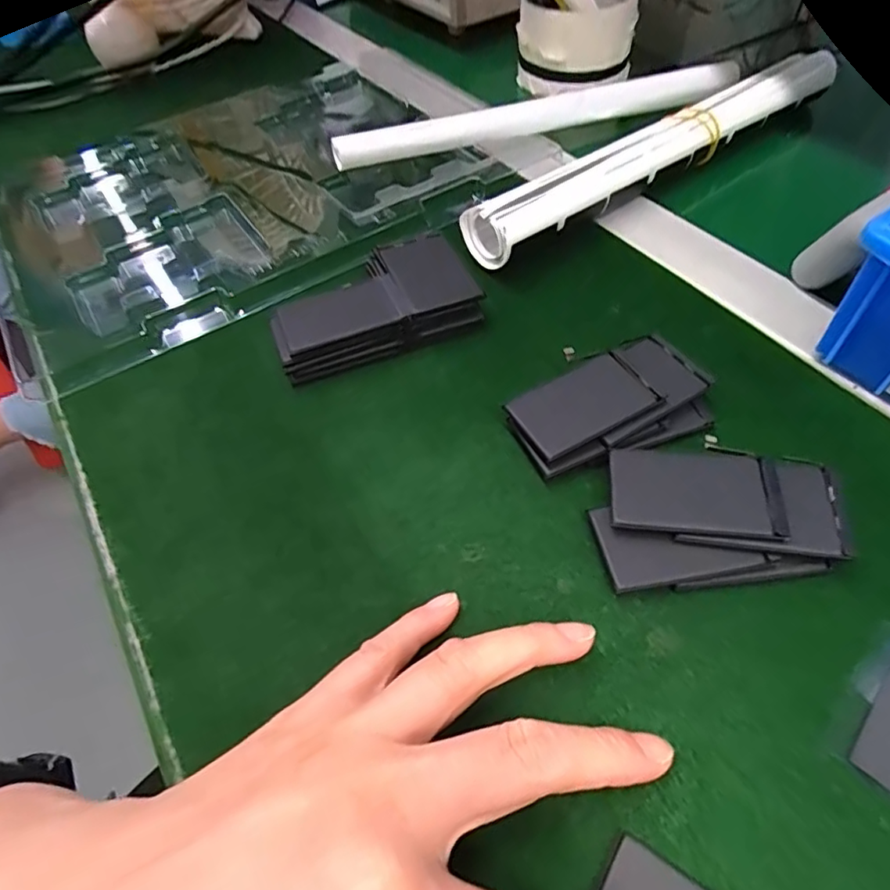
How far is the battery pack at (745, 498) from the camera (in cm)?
20.7
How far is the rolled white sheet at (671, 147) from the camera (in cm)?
33.9
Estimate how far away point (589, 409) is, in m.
0.231
